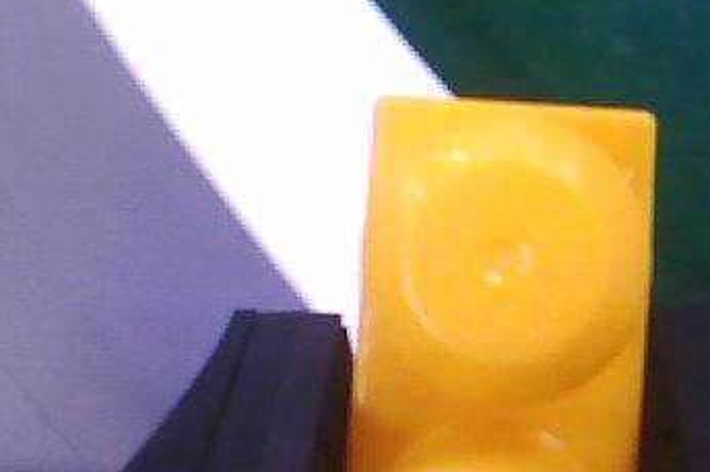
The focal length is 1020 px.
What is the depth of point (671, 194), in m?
0.297
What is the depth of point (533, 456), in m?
0.102
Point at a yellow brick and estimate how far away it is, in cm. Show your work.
Location: (500, 332)
Opposite edges: (355, 364), (643, 385)
Apparent size = √((643 − 355)² + (385 − 364)²) = 289 px
Physical size ≈ 2.9 cm
Distance = focal length × physical size ÷ apparent size = 1020 × 2.9 ÷ 289 = 10.2 cm
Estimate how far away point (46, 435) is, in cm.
121.4
